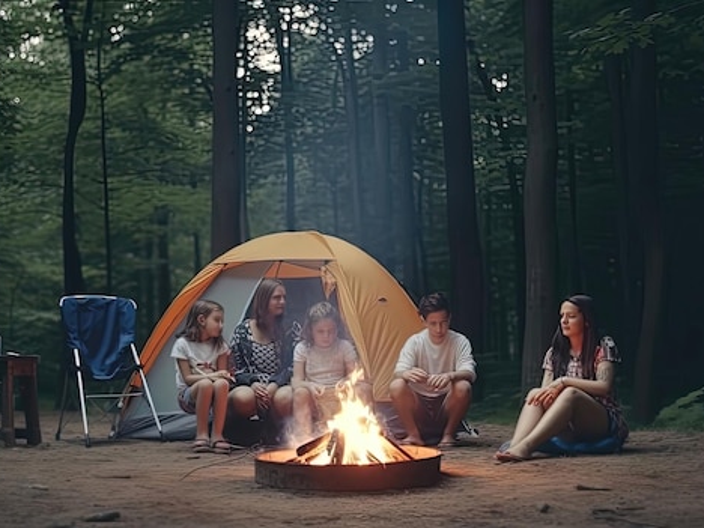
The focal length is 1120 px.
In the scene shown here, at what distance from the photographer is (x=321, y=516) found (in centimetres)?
471

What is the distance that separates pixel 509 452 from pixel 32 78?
1237 centimetres

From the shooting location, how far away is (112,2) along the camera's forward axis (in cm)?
1613

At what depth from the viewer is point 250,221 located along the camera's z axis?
2432 cm

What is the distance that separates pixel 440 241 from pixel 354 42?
14.1 feet

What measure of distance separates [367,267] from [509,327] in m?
15.5

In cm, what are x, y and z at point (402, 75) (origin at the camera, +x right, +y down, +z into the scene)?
(70, -262, 1557)

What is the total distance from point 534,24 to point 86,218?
39.3 feet

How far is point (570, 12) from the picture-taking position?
13.3m

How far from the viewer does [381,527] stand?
4.45 m

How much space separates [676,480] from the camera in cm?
560

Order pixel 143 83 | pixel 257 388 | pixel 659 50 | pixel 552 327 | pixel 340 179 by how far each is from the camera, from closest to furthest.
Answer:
pixel 257 388, pixel 552 327, pixel 659 50, pixel 143 83, pixel 340 179

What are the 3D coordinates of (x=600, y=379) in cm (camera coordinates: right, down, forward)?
(143, 67, 642)

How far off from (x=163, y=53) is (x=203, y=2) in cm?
129

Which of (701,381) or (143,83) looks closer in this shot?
(701,381)

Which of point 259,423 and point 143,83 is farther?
point 143,83

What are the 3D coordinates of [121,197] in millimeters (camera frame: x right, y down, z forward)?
(-3699, -1060, 17885)

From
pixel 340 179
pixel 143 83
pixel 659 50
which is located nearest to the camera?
pixel 659 50

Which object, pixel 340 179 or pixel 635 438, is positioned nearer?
pixel 635 438

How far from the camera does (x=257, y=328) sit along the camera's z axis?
8064 mm

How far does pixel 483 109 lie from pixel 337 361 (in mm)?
8577

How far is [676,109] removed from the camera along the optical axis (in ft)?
45.7

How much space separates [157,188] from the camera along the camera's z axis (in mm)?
17915
